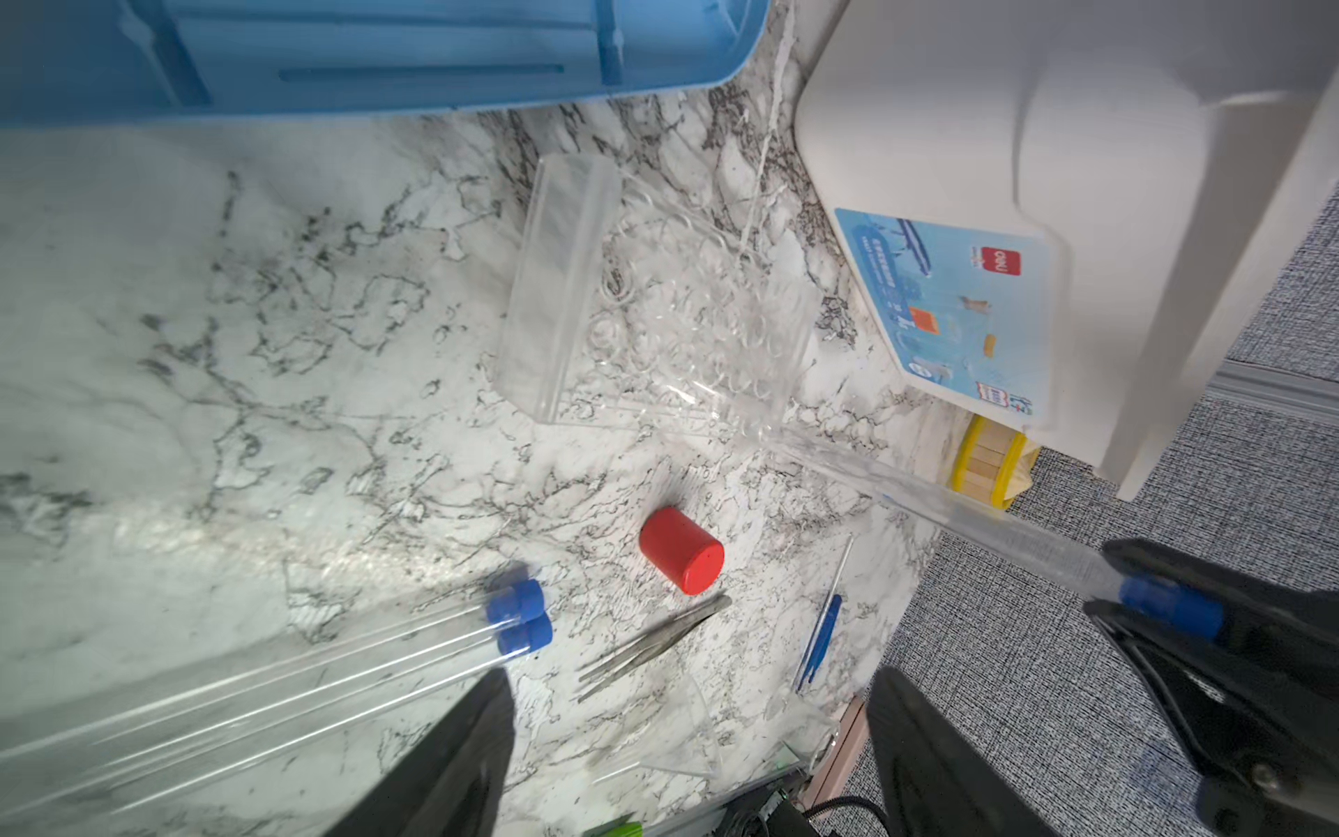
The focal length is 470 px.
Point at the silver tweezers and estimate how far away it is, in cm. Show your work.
Position in the image: (662, 637)
Edge pixels: (584, 683), (728, 597)
Size in pixels = sqrt((728 - 584)**2 + (683 - 597)**2) = 168 px
True size ~ 11.0 cm
Distance = focal length * true size / size in pixels = 470 * 11.0 / 168 = 30.8 cm
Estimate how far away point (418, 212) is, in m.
0.135
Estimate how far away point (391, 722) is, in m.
0.184
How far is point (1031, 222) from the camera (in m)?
0.174
